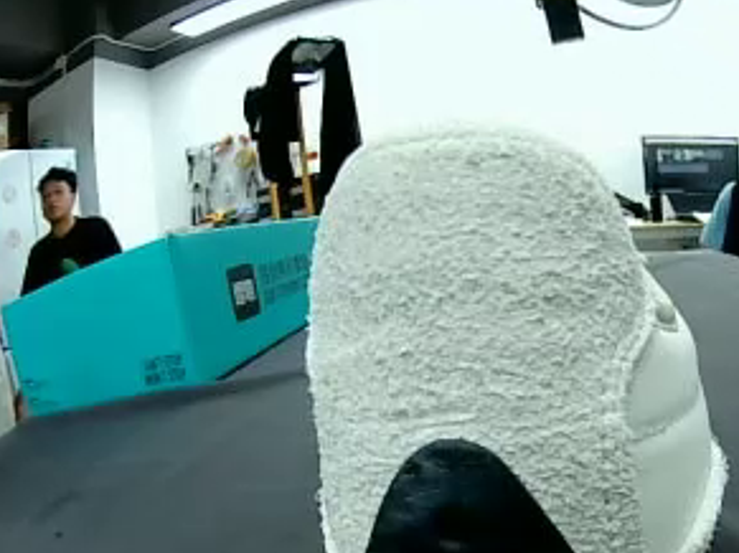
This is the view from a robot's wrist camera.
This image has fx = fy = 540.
Query: Which sits in front relative to the camera, the shoe seen at <493, 371> or the spot at pixel <234, 31>? Answer in a sentence.
Result: I'd say the shoe seen at <493, 371>.
Query: Please tell me the depth of the spot at pixel <448, 52> as seen from the camera. [feet] Answer in a sentence.
Result: I'd estimate 10.4 feet.
Query: From the shoe seen at <493, 371>, how far is the spot at pixel <448, 52>, in feet? Tell me briefly.
Result: approx 11.3 feet
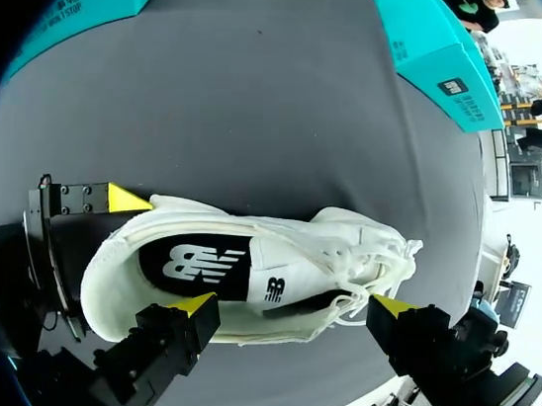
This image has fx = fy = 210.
Query: Which sits in front relative to the camera, the dark insole seen at <200, 264> or the spot at pixel <378, 386>? Answer in a sentence.
Result: I'd say the dark insole seen at <200, 264>.
Query: Please tell me the depth of the spot at pixel <317, 381> as seen from the camera. [feet] Answer in a sentence.
Result: I'd estimate 0.7 feet.
Query: From the spot at pixel <323, 362>, how far is the dark insole seen at <200, 264>, in feet? Tell me briefly.
Result: approx 0.8 feet
